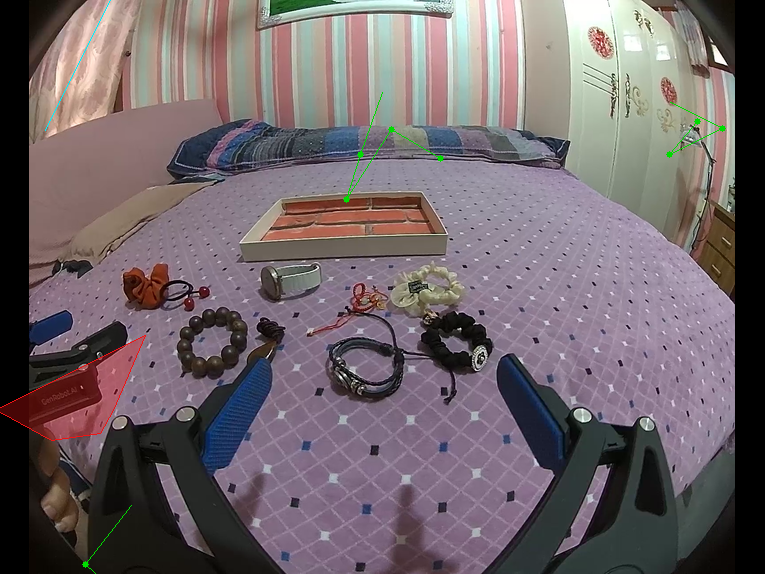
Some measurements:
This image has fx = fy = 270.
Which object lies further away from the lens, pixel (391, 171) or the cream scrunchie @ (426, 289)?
Pixel (391, 171).

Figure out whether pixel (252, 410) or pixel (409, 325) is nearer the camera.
pixel (252, 410)

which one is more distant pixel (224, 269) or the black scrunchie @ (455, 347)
Pixel (224, 269) is the more distant one.

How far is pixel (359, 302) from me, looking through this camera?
Depth: 31.1 cm.

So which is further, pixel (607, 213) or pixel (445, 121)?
The farther one is pixel (445, 121).

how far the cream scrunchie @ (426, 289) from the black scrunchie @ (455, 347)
~7.0 cm

